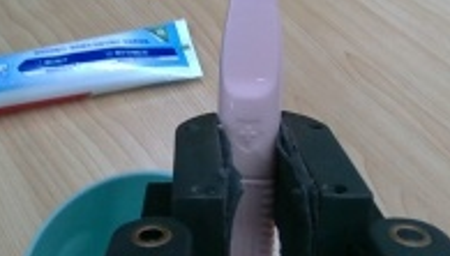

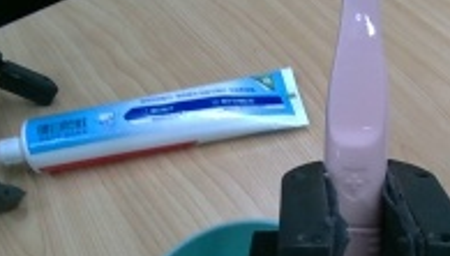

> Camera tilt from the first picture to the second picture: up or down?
up
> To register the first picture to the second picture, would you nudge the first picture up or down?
down
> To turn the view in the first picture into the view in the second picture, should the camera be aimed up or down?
up
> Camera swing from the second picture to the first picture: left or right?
right
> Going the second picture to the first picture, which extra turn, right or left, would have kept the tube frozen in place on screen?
left
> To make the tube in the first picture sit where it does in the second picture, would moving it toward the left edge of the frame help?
no
